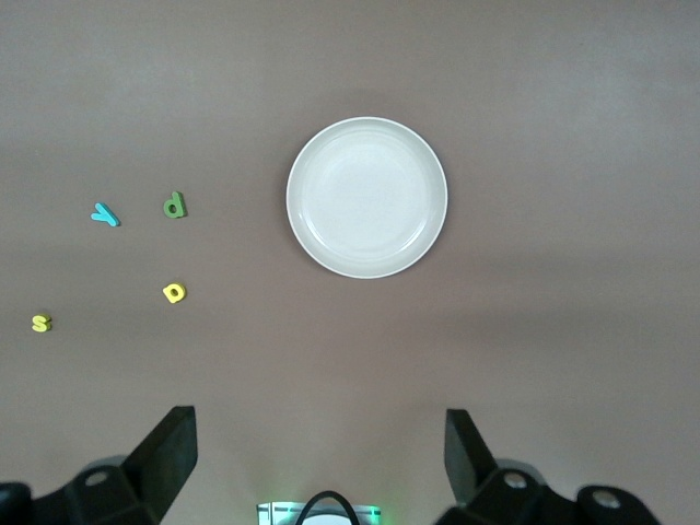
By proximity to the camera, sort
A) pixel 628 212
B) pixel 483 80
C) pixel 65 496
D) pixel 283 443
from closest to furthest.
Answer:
pixel 65 496 → pixel 483 80 → pixel 628 212 → pixel 283 443

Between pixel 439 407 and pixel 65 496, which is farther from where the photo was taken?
pixel 439 407

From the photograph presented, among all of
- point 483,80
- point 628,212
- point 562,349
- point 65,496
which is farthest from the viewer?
point 562,349

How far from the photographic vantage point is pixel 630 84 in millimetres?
505

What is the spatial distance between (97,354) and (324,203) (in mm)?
400

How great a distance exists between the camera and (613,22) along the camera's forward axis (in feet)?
1.602

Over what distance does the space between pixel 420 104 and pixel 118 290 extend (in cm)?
47.3

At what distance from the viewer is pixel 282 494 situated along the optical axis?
26.23 inches

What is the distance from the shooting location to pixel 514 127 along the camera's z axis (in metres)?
0.519

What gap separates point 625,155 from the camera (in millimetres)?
525

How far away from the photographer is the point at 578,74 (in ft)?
1.650

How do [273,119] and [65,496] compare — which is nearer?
[65,496]

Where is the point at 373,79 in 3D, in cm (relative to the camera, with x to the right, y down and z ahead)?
(2.5, -22.3, 50.8)

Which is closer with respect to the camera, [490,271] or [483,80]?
[483,80]

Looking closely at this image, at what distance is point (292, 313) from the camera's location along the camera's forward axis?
58.6cm

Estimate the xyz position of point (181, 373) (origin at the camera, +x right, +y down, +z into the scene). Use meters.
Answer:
(-0.250, 0.159, 0.614)

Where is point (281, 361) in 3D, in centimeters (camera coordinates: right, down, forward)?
(-10.2, 13.9, 60.6)

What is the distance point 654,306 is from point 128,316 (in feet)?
2.393

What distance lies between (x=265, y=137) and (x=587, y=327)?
1.651ft

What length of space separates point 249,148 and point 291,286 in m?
0.187

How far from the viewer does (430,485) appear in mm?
656

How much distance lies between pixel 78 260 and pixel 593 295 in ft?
2.307

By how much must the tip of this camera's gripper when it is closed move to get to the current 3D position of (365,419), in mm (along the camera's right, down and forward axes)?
(30, 171, 463)

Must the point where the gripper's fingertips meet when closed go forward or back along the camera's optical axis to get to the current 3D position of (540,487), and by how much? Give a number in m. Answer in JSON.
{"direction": "back", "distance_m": 0.061}

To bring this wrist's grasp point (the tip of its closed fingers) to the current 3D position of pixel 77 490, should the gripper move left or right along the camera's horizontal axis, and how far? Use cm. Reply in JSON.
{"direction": "left", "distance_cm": 5.6}

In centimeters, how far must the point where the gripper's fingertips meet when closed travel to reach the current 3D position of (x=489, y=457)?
6.8

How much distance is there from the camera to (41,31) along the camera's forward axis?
1.643 ft
